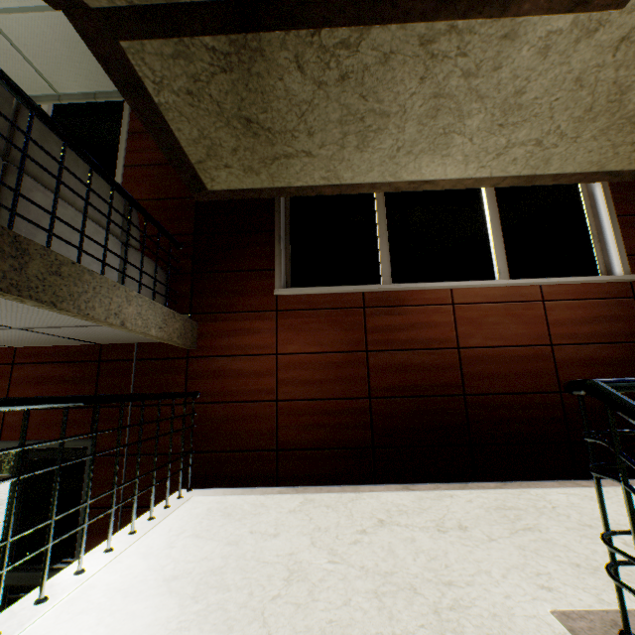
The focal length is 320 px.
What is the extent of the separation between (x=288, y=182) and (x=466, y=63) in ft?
6.47

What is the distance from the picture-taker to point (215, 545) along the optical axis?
2.07 meters

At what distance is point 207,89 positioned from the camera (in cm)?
251

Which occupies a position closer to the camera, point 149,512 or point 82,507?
point 149,512

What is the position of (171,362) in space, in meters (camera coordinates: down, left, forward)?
(0.51, 1.64, 3.56)

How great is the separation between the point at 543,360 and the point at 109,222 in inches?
173

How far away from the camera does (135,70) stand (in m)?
2.35

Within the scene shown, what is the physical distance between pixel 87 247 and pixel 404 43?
9.04 feet

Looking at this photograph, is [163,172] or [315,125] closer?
[315,125]

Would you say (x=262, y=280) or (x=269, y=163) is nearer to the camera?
(x=269, y=163)

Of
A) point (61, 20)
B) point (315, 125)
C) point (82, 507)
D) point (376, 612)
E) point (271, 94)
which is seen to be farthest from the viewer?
point (61, 20)

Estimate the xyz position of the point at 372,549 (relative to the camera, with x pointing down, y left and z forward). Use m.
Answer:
(1.43, -0.34, 1.96)

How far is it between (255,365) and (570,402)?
11.0ft

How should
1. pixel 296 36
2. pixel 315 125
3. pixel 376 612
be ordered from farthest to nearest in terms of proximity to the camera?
pixel 315 125, pixel 296 36, pixel 376 612

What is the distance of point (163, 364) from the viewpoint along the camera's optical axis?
3555mm

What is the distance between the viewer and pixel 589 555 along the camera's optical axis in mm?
1814

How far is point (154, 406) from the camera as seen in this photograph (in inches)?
136

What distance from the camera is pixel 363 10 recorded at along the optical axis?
6.60 ft

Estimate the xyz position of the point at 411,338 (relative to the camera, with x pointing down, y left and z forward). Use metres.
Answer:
(0.24, -1.04, 3.53)

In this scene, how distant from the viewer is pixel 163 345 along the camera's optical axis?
3602 mm

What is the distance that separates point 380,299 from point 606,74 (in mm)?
2563

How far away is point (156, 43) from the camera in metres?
2.16

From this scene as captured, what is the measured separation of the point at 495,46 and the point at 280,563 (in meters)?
3.68
